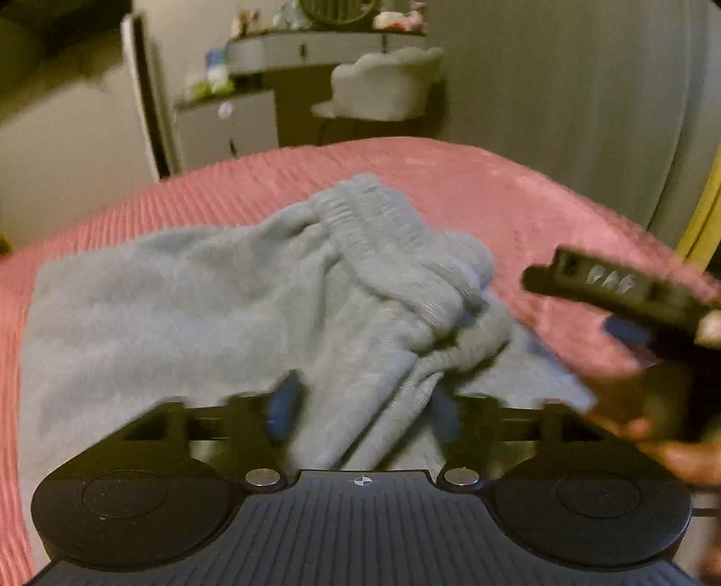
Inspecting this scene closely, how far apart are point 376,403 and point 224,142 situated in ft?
4.411

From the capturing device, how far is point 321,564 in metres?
0.040

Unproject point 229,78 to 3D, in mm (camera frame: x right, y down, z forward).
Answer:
(-599, -999, 1196)

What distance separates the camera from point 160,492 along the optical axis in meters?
0.049

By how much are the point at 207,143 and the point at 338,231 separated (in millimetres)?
1244

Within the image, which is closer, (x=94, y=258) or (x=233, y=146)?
(x=94, y=258)

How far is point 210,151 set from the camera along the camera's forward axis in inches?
45.50

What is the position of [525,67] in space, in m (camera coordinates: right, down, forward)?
(0.588, -0.830, 0.886)

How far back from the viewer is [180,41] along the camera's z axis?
1.017 metres

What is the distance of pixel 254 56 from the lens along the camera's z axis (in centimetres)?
100.9

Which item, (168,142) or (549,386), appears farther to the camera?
(168,142)

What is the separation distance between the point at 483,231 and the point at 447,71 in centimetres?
133.1

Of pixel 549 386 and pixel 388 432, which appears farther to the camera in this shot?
pixel 549 386

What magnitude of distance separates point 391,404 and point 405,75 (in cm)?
127.1

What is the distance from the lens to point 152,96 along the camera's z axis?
1005mm

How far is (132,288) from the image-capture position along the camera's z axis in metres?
0.182

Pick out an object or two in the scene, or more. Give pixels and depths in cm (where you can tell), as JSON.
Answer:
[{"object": "pink ribbed bedspread", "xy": [518, 194], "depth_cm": 40.3}, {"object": "ribbed waistband", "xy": [397, 253]}]

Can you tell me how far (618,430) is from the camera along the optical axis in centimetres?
16.1
